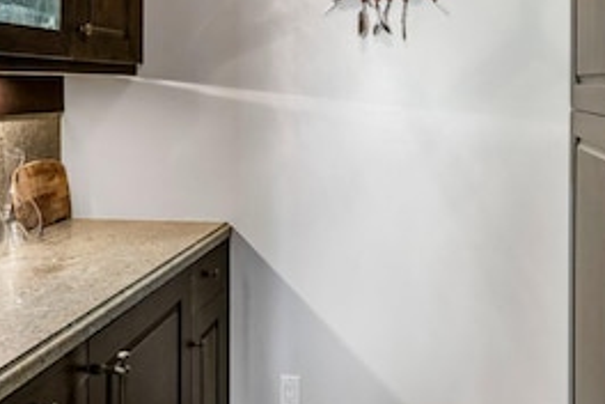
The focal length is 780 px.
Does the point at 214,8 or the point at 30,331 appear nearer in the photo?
the point at 30,331

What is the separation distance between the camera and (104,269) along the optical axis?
6.93 ft

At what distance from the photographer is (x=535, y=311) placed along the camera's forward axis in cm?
265

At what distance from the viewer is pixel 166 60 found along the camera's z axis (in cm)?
277

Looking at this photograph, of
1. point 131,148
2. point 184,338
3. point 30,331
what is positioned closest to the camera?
point 30,331

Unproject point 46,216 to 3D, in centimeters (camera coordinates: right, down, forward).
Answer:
(-85, 4, 267)

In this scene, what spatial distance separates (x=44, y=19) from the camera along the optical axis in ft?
6.76

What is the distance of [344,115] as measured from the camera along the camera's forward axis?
2.67 meters

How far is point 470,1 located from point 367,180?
2.31ft

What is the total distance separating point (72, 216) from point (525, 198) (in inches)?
62.9

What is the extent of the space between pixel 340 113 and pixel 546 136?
0.70 metres

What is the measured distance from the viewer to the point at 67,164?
2.87 meters

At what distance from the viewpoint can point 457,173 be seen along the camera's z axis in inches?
103

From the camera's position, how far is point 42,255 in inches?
89.9

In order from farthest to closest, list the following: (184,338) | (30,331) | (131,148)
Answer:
(131,148) > (184,338) > (30,331)

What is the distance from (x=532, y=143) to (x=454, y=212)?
1.15ft

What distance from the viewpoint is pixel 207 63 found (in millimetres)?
2736

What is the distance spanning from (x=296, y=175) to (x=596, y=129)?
1.06m

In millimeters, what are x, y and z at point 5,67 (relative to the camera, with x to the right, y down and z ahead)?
(-738, -339, 1954)

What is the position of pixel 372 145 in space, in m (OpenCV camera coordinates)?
(0.24, -0.20, 2.67)

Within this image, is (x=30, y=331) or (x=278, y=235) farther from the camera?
(x=278, y=235)

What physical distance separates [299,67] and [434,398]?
123 centimetres
